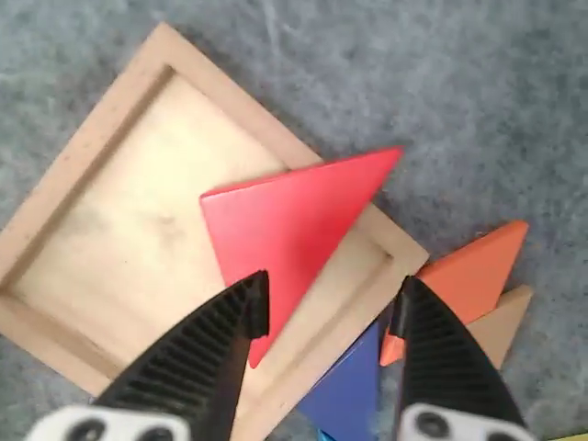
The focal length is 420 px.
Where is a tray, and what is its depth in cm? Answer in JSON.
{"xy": [107, 256], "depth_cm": 16.0}
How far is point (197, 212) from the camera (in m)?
0.15
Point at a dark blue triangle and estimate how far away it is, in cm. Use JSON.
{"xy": [340, 404], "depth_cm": 16.3}
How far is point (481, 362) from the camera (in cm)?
8.9
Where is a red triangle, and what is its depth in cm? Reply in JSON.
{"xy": [280, 224], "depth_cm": 14.8}
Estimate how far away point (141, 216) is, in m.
0.16
